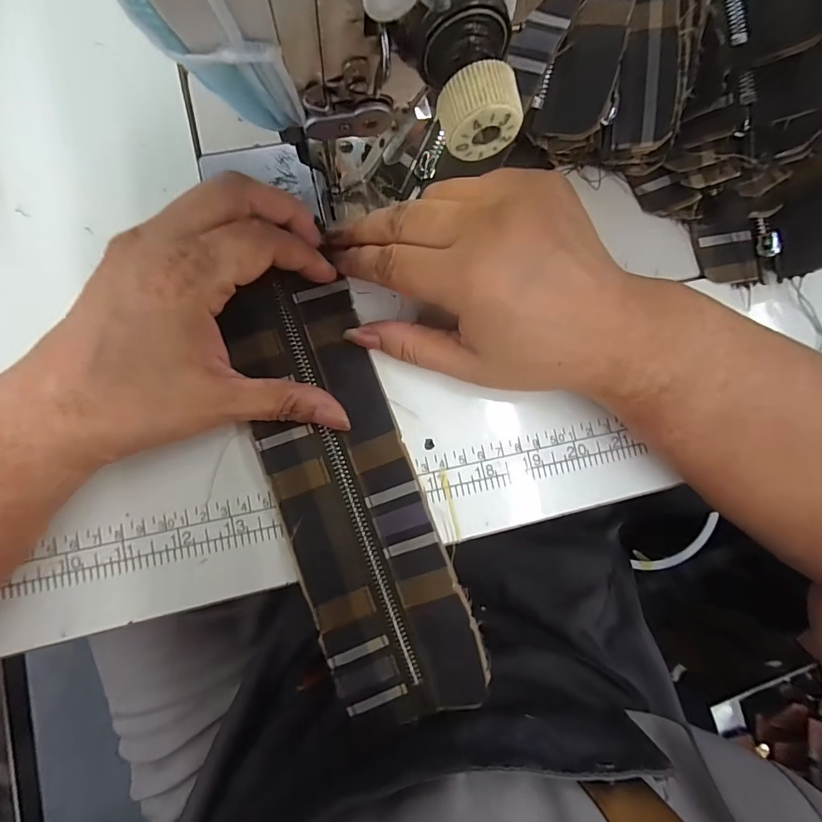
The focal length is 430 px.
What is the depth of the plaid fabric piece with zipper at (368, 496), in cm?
21.1
